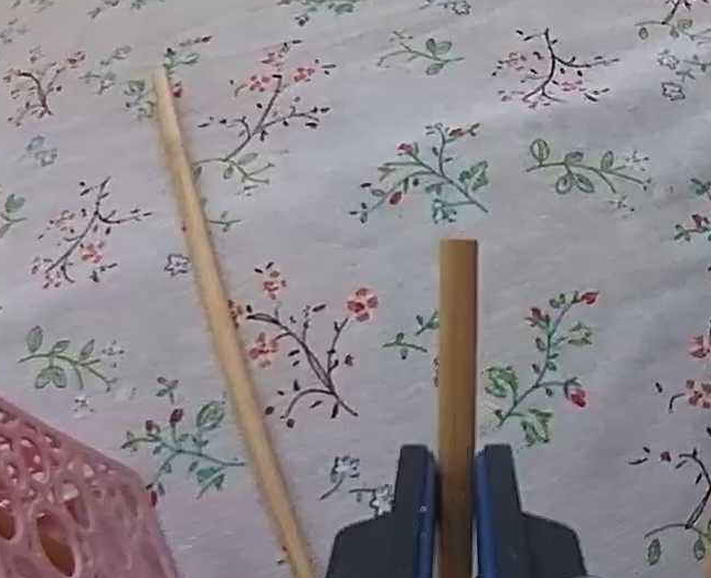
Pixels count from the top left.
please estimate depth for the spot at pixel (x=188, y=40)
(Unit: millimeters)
307 millimeters
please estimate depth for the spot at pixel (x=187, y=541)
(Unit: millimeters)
197 millimeters
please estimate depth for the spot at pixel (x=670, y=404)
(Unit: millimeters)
192 millimeters
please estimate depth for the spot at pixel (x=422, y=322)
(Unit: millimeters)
217 millimeters
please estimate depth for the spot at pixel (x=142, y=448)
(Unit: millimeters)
214 millimeters
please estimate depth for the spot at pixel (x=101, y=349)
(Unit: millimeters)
232 millimeters
